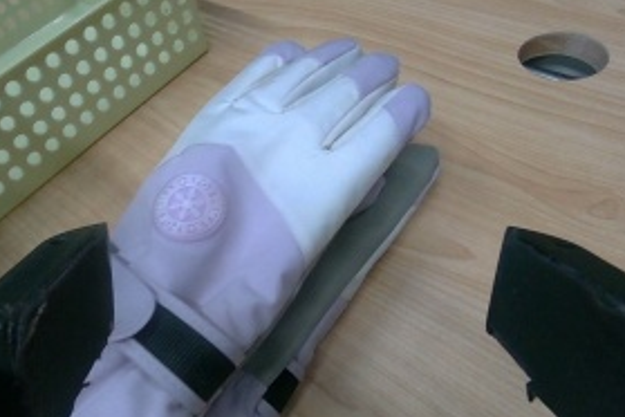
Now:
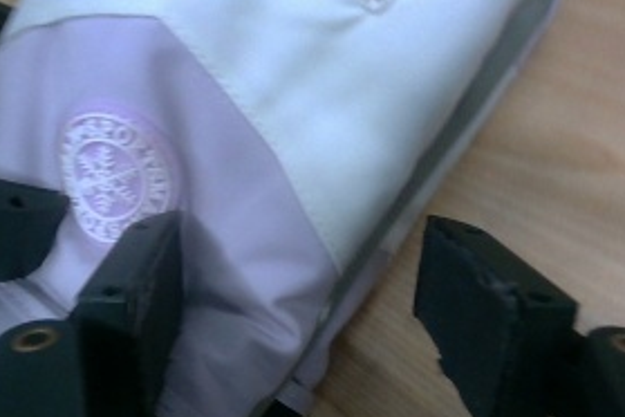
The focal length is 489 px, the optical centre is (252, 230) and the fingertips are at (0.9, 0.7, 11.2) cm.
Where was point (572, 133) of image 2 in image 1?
[447, 238]
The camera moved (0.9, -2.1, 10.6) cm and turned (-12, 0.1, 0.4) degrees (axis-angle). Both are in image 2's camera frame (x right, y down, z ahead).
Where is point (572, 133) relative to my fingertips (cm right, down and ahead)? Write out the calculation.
Same point in image 1: (447, 238)
Lens distortion: small
Without the rotation = (447, 238) rotated by (12, -0.1, -0.4) degrees = (449, 133)
Parallax in x = 449 − 572 = -123 px
Pixels from centre = 449 − 252 = 197 px
Depth = (focal length × move right − pixels from centre × move ahead) ÷ parallax = (489 × 0.9 − 197 × 10.6) ÷ (-123) = (440.1 − 2088.2) ÷ (-123) = -1648.1 ÷ (-123) = 13.4 cm
Right of the camera = (x − centre x) × depth ÷ focal length = (572 − 252) × 13.4 ÷ 489 = 8.8 cm
Down from the camera = (y − centre y) × depth ÷ focal length = (133 − 230) × 13.4 ÷ 489 = -2.7 cm
Offset = (right, down, depth) − fingertips = (8.8, -2.7, 13.4) − (0.9, 0.7, 11.2) = (7.9, -3.4, 2.2) cm
Between the fingers? no
